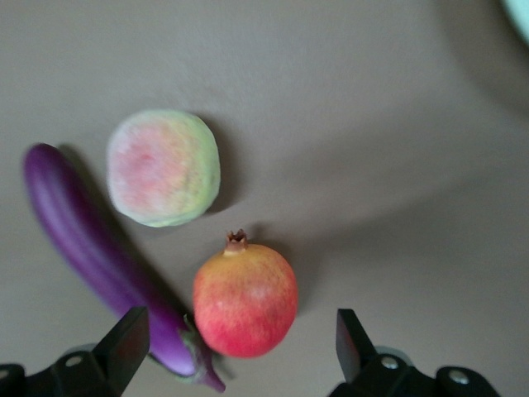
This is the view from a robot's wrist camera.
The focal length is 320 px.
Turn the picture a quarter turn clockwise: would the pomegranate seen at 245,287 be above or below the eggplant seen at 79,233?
below
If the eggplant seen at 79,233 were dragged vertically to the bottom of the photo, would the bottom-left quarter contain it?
yes
